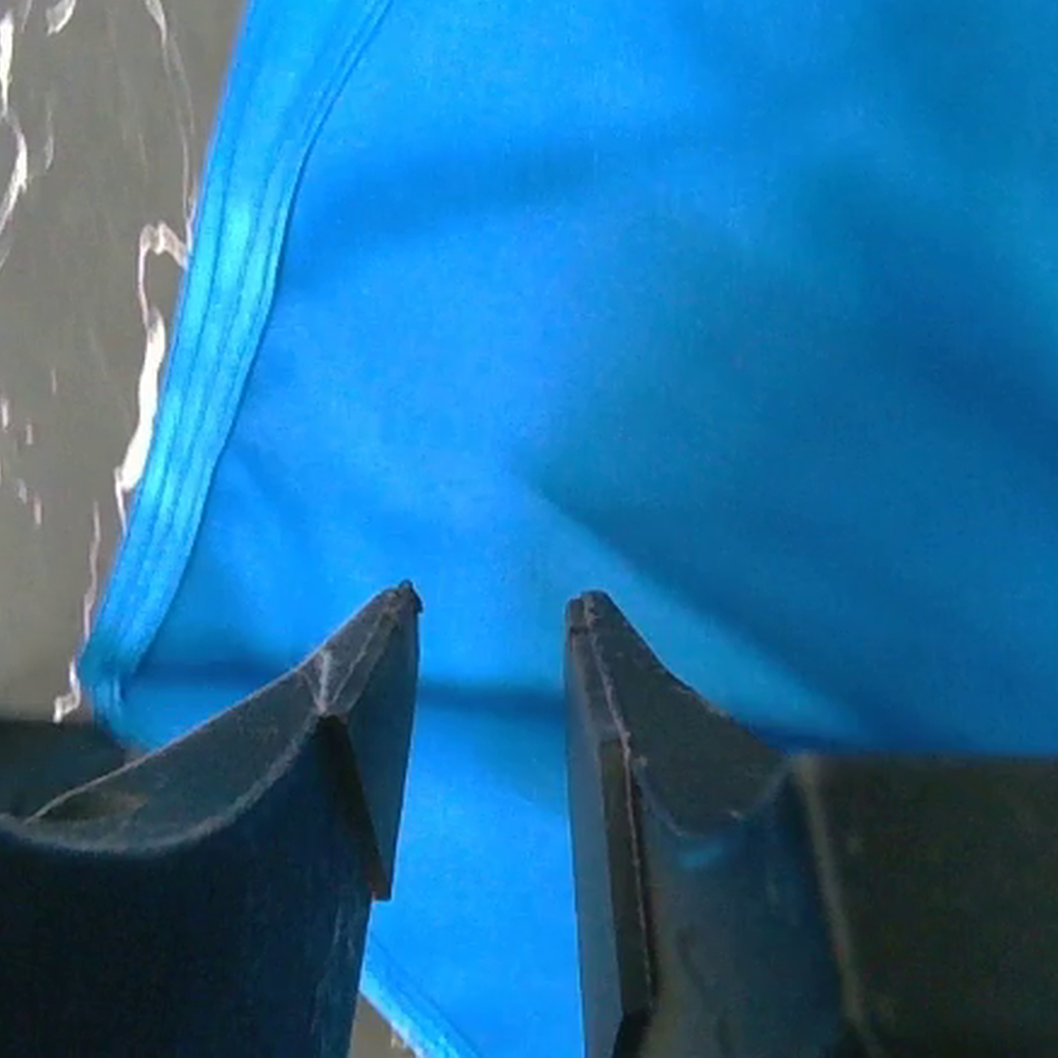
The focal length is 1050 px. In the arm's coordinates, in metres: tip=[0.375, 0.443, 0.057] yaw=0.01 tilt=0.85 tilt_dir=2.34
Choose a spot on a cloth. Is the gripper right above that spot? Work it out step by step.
Cloth: at (880, 278)
Where the gripper would land: (599, 555)
Gap right in the image ≈ 0.044 m
Gap up in the image ≈ 0.048 m
Image right, in the arm's axes = (cos(yaw), sin(yaw)) = (cos(0.01), sin(0.01)) = (1.000, 0.010)
Image up, in the arm's axes = (-sin(yaw), cos(yaw)) = (-0.010, 1.000)
Move = gap right * image right + gap up * image up = 0.044 * (1.000, 0.010) + 0.048 * (-0.010, 1.000) = (0.044, 0.048) m
Target = tip + move = (0.375, 0.443) + (0.044, 0.048) = (0.419, 0.491) m
Distance to move = sqrt(0.044^2 + 0.048^2) = 0.065 m
Lined up (within 0.02 m)? 0.065 >= 0.02, so no
